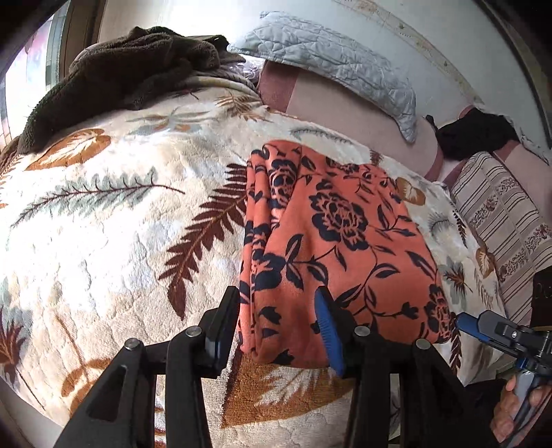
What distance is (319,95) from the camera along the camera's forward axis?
51.2 cm

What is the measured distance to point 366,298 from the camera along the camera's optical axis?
0.497 ft

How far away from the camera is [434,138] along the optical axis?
0.610 metres

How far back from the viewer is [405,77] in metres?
0.481

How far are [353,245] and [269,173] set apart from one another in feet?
0.346

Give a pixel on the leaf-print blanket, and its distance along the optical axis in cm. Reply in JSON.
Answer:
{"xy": [113, 220], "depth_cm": 15.9}

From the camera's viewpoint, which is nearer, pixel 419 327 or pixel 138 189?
pixel 419 327

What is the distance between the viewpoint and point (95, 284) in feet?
0.395

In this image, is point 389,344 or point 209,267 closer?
point 389,344

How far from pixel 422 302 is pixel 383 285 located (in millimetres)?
52

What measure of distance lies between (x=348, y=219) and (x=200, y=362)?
17.9cm

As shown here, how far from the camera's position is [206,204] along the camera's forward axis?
0.678ft

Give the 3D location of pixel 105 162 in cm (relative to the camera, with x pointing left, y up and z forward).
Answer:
(21.8, 9.6, 19.5)

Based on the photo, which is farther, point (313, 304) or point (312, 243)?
point (312, 243)

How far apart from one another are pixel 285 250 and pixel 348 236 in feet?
0.222

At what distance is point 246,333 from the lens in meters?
0.128

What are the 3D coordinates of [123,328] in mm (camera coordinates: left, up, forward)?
(109, -66, 113)

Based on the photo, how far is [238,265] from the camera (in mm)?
184
